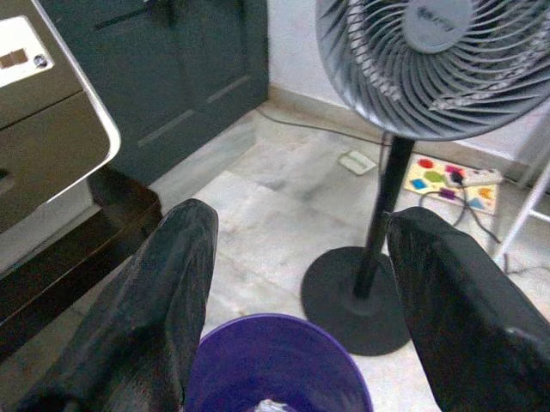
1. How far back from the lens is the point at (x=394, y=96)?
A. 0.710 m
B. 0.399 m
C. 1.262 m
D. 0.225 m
B
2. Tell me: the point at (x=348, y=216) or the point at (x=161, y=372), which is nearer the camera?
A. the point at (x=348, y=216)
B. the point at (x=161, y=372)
B
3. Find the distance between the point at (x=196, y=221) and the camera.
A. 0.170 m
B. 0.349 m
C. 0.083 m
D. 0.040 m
C
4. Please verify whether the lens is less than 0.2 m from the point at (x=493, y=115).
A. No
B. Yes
A
